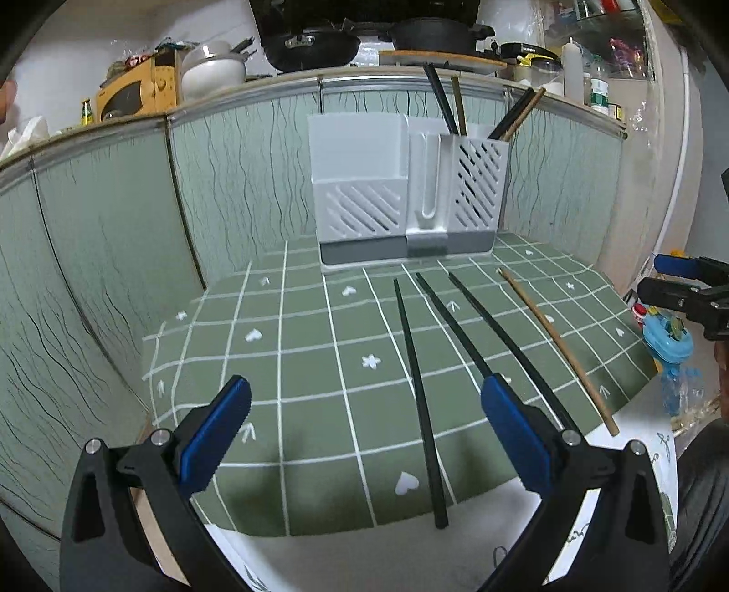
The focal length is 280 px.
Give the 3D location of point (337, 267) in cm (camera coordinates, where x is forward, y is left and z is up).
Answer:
(33.2, 3.1, 4.0)

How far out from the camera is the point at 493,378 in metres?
0.101

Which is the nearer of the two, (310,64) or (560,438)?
(560,438)

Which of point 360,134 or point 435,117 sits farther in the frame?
point 435,117

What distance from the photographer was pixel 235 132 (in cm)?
55.6

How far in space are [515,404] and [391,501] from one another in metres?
0.099

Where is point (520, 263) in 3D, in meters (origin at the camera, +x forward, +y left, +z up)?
(0.353, -0.223, 0.055)

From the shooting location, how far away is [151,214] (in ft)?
1.815

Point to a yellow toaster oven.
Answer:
(132, 91)

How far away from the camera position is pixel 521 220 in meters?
0.650

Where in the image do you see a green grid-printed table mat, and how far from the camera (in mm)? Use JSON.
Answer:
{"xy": [318, 387], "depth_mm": 200}

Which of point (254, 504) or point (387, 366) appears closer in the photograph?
point (254, 504)

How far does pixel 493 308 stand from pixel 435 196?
0.143 metres

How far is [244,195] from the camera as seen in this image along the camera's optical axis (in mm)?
658

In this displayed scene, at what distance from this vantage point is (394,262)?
0.342m

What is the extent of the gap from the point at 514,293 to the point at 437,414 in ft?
0.611

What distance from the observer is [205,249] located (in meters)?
0.754

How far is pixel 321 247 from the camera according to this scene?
31.3cm

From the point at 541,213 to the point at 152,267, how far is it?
105.6 centimetres
